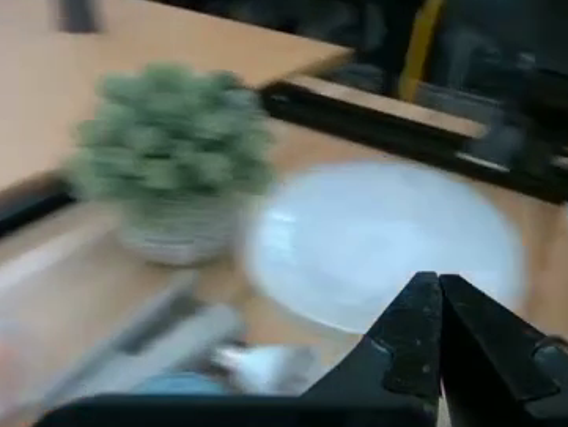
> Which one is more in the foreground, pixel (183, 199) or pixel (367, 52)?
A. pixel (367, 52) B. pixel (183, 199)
B. pixel (183, 199)
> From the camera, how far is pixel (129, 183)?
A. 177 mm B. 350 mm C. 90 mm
B. 350 mm
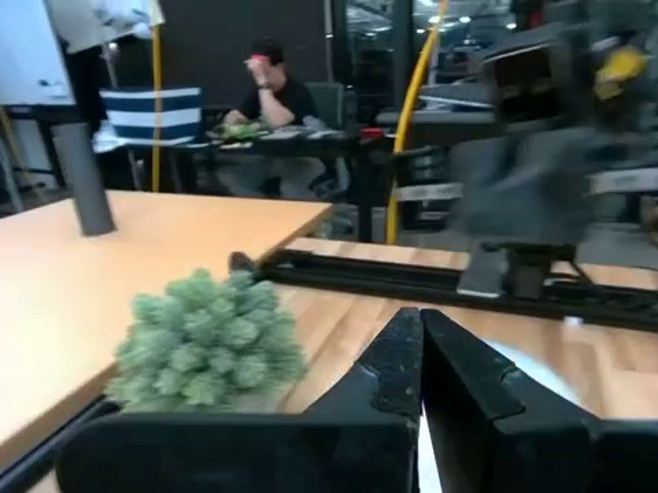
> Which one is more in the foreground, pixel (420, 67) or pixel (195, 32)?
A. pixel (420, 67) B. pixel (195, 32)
A. pixel (420, 67)
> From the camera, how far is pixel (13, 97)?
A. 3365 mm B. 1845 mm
A. 3365 mm
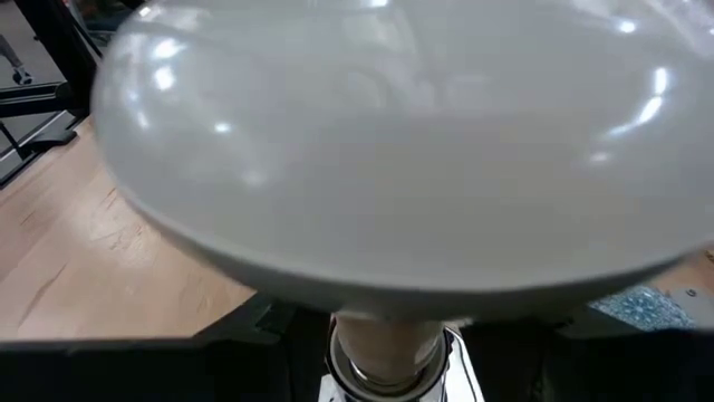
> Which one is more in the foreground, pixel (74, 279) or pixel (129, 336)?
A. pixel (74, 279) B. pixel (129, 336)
B. pixel (129, 336)
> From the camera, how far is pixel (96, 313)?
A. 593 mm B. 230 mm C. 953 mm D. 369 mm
B. 230 mm
